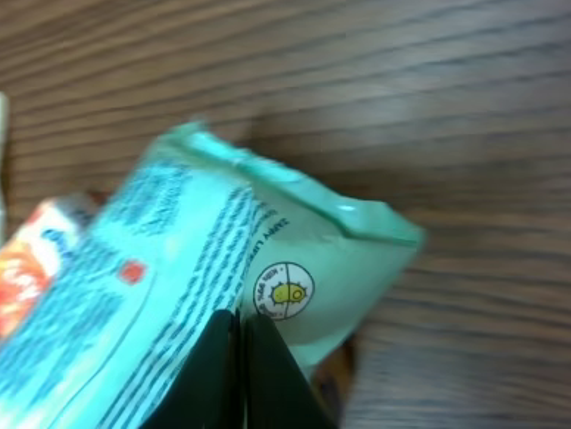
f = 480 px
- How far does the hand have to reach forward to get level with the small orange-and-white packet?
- Around 10.4 centimeters forward.
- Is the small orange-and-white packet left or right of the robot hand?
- The answer is left.
